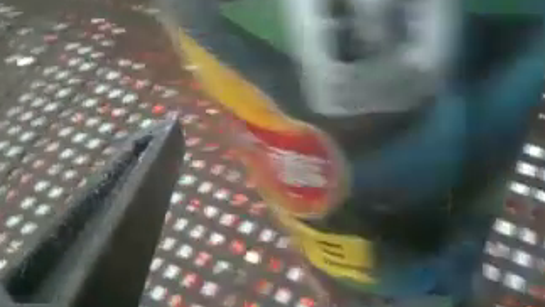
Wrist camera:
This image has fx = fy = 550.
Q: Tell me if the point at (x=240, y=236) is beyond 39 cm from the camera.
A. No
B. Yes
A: A. No
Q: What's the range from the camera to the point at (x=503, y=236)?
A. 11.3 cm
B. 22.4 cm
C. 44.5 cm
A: B. 22.4 cm
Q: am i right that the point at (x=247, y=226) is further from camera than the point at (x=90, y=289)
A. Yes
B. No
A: A. Yes
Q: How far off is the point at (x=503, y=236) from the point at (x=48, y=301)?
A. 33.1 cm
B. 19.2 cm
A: B. 19.2 cm
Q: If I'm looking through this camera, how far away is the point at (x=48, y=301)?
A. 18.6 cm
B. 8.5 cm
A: B. 8.5 cm
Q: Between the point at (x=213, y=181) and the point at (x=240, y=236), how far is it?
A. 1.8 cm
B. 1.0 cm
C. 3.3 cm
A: C. 3.3 cm
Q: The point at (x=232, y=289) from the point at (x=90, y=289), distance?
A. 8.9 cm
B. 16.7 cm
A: B. 16.7 cm
